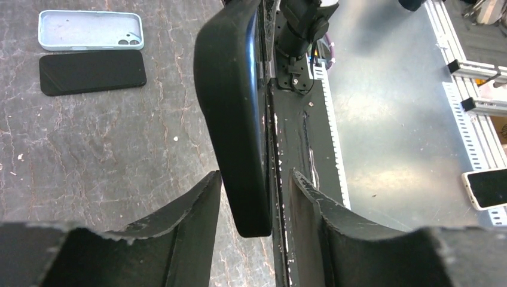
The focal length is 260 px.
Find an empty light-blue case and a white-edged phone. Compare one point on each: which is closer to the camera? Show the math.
Empty light-blue case: pixel (89, 30), depth ≈ 43.5 cm
White-edged phone: pixel (487, 188), depth ≈ 54.9 cm
Depths: 43.5 < 54.9
Answer: empty light-blue case
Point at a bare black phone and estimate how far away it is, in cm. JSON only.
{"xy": [92, 72], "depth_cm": 40.9}
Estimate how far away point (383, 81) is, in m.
0.59
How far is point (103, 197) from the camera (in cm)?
35.7
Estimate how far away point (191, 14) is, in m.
0.51
